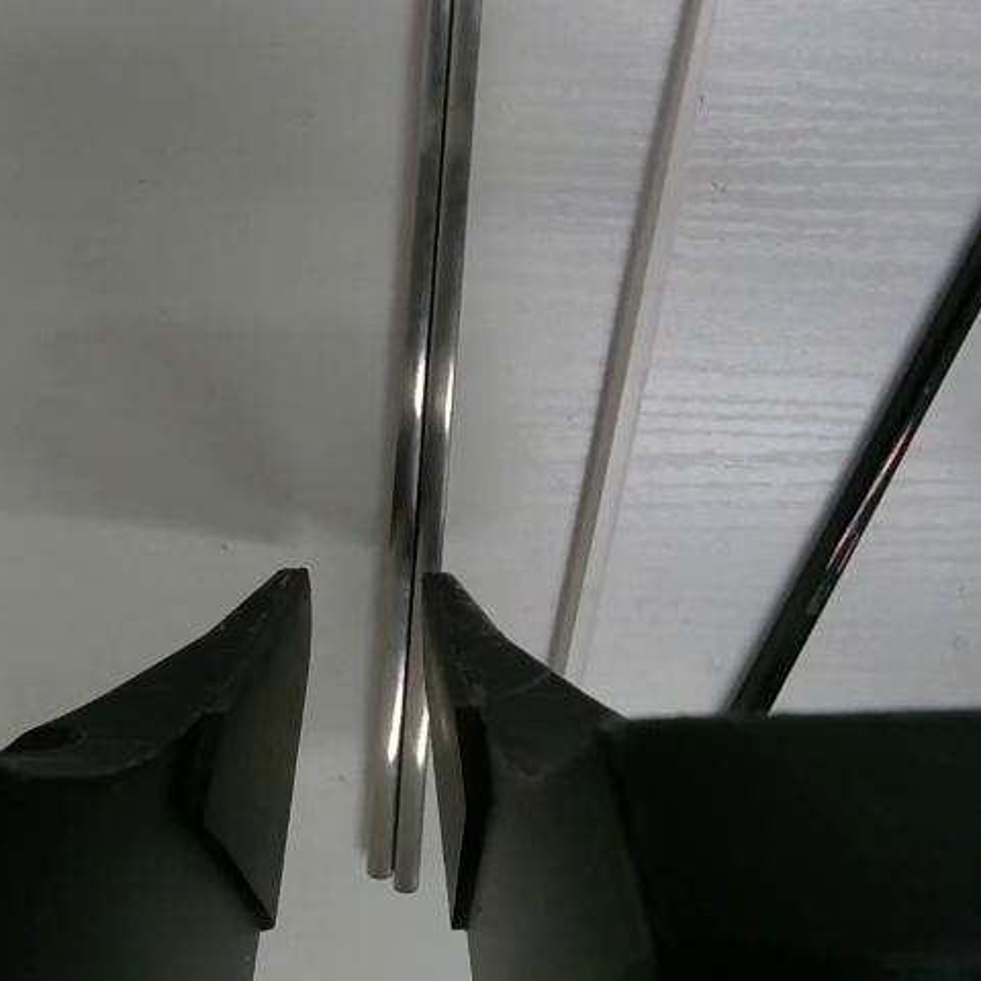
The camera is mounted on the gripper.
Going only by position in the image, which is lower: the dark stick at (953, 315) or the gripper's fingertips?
the gripper's fingertips

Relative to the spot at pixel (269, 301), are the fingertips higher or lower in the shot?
lower

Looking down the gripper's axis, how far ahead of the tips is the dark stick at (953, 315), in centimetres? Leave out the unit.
2.3

